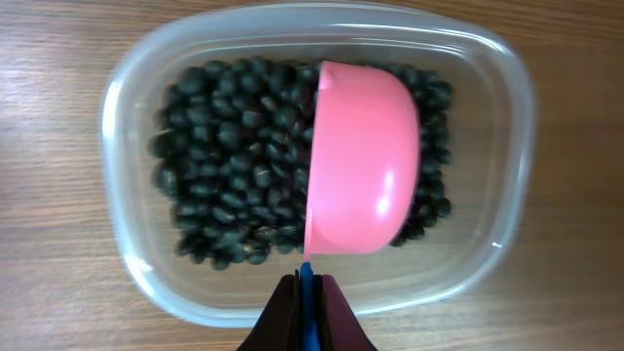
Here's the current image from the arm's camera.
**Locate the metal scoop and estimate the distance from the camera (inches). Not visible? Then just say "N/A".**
N/A

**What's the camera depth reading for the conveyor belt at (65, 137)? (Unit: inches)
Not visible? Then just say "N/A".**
N/A

**Locate the pink scoop and estimate the distance from the camera (inches). Not visible? Then just say "N/A".**
(363, 157), 3.8 inches

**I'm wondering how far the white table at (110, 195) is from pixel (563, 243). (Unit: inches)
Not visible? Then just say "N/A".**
N/A

